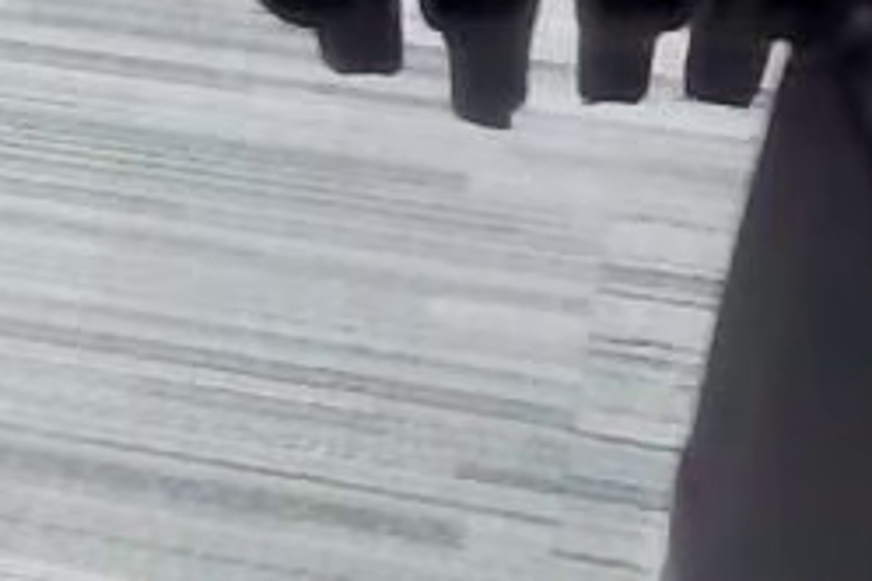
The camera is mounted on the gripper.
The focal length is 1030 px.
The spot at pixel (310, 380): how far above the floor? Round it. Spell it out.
zero inches

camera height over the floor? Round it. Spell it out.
twenty-two inches

